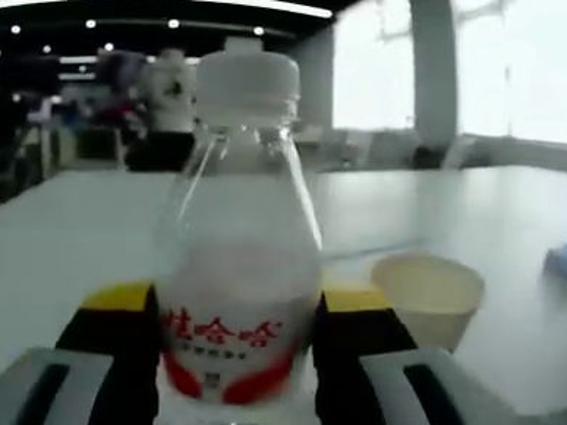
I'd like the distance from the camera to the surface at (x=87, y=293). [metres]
Approx. 0.237 metres
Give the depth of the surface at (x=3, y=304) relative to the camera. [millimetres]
Approx. 178 millimetres
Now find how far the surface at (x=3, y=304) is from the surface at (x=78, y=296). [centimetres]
Approx. 7.3 centimetres
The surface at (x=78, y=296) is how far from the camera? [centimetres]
Approx. 22.8 centimetres
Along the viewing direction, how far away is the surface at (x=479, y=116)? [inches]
Approx. 90.6 inches
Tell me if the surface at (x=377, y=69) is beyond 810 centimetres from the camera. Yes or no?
No
